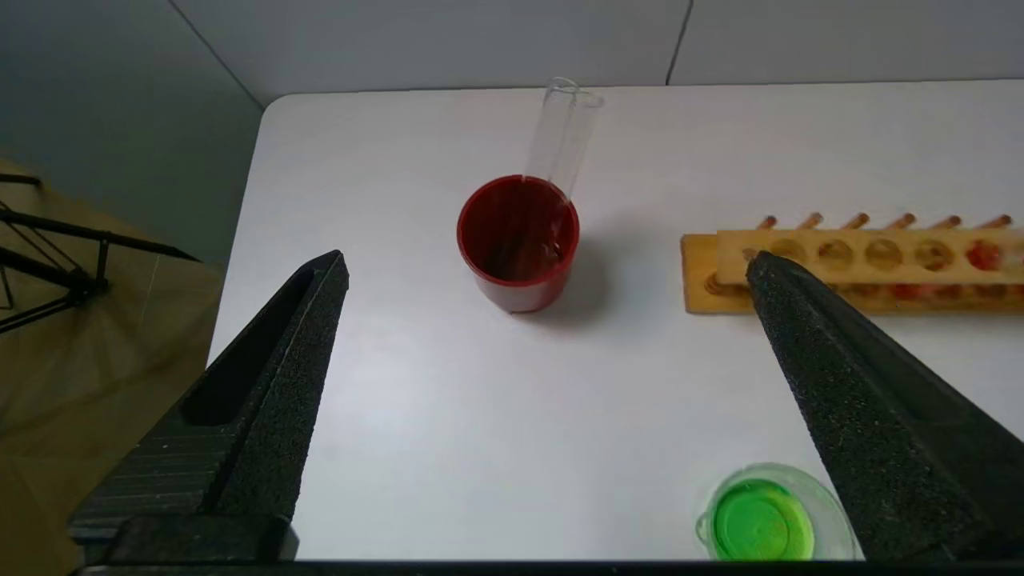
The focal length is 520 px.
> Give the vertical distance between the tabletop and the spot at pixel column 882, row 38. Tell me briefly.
Its height is 5.7 centimeters.
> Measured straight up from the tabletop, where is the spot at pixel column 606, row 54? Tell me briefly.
Its height is 4.6 centimeters.
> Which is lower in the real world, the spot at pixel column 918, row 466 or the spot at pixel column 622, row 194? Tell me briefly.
The spot at pixel column 622, row 194 is lower.
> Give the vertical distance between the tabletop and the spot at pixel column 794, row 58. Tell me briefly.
Its height is 3.6 centimeters.
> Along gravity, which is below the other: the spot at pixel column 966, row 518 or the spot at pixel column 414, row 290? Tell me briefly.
The spot at pixel column 414, row 290 is lower.
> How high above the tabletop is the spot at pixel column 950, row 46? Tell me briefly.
It's 4.6 centimeters up.
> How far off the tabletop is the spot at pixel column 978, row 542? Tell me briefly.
It's 33.3 centimeters up.
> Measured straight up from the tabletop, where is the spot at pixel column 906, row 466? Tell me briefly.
It's 32.4 centimeters up.
